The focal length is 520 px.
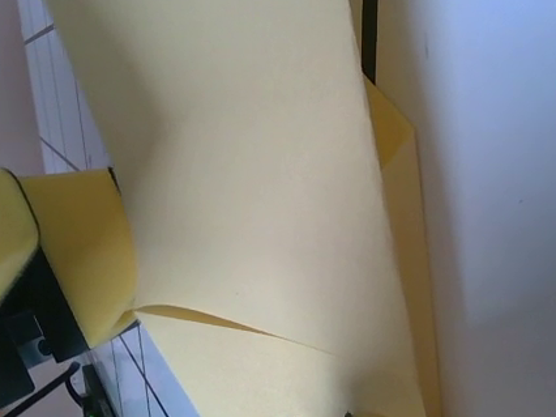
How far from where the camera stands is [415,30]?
0.252 feet

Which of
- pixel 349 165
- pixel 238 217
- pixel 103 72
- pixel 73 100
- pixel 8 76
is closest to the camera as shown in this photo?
pixel 349 165

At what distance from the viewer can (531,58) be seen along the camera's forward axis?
60mm

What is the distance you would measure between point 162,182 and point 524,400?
91 millimetres

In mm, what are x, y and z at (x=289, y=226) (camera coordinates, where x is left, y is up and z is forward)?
(-2, -4, 98)

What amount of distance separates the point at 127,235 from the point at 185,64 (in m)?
0.061

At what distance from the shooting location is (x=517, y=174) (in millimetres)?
64

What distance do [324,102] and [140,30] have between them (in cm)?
5.1

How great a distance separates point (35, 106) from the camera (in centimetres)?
61.7

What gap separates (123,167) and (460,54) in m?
0.095

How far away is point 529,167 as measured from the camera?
6.2 cm

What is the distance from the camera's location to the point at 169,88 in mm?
113

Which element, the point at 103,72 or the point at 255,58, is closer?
the point at 255,58

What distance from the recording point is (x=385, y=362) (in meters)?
0.085

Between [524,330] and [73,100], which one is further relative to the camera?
[73,100]

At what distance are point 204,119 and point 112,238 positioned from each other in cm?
5.8

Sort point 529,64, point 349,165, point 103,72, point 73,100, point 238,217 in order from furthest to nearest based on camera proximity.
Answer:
point 73,100, point 103,72, point 238,217, point 349,165, point 529,64

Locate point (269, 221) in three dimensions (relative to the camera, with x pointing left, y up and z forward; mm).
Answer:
(2, -3, 102)

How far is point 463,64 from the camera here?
7.0 centimetres

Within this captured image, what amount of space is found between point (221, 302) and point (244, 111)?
0.047 meters

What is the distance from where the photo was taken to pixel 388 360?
0.277 ft

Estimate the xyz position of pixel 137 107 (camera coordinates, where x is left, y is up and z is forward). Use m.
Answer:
(0.032, 0.023, 0.124)

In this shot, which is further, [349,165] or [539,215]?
[349,165]
